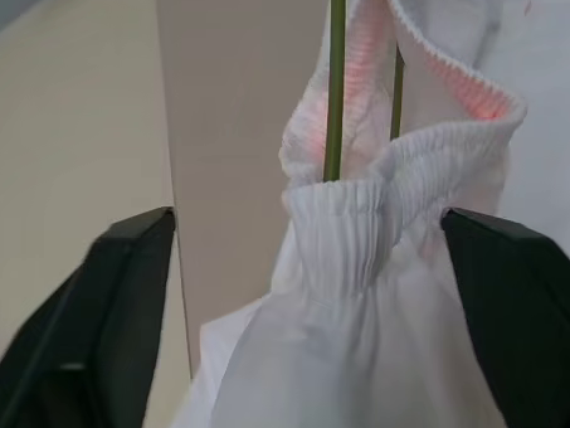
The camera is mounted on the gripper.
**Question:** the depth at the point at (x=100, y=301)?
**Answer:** 0.066 m

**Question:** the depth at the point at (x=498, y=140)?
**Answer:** 0.124 m

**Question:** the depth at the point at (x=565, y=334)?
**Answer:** 0.069 m

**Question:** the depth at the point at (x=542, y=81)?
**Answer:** 0.269 m

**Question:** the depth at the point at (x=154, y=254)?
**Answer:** 0.087 m

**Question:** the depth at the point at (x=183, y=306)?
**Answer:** 0.318 m

